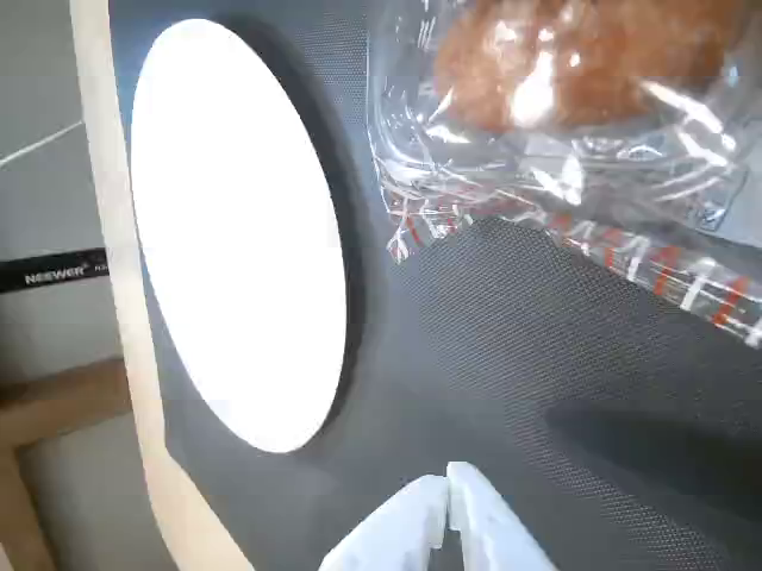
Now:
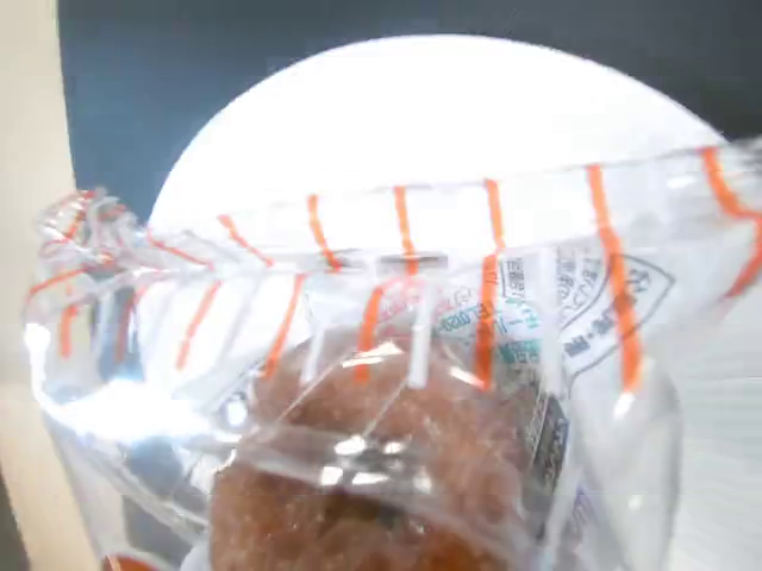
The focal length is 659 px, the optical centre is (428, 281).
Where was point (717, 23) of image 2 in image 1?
out of view
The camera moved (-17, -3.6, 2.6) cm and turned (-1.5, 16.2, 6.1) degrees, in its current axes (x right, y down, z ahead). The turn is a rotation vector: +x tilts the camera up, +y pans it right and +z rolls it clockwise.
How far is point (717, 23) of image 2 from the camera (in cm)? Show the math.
Match in image 1: out of view, so can't triangulate
Depth by eye ≈ 12.1 cm
